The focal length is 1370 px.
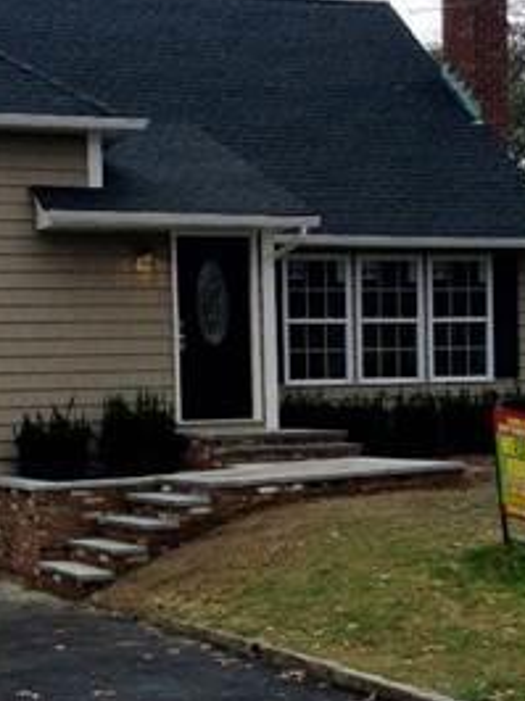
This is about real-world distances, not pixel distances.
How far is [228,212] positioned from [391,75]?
6474 mm

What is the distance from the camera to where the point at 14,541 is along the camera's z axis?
13.5 meters

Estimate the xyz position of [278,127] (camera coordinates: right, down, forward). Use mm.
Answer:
(195, -3027, 19172)

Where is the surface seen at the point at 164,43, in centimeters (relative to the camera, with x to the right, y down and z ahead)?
(-140, -433, 1982)

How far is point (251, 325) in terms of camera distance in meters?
16.2

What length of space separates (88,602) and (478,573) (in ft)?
11.4

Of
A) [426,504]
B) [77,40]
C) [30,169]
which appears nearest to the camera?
[426,504]

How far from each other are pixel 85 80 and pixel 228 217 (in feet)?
13.7

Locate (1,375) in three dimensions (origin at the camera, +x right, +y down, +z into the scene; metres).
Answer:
(-2.87, 0.27, 14.97)

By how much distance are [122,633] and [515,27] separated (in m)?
6.72

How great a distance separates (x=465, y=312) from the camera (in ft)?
61.0

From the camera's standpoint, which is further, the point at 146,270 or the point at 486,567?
the point at 146,270

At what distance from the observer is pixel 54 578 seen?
12129mm

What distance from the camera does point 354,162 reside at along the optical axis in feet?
62.4

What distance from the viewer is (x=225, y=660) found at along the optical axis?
8.45 metres

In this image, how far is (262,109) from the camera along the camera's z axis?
1940cm

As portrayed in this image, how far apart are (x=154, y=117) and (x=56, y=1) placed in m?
2.60

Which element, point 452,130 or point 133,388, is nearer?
point 133,388

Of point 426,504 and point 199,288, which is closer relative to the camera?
point 426,504

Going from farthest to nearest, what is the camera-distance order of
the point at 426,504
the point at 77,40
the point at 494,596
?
the point at 77,40
the point at 426,504
the point at 494,596

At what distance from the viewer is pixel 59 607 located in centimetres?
1113

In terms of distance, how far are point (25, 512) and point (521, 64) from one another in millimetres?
10298

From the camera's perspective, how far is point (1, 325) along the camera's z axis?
589 inches
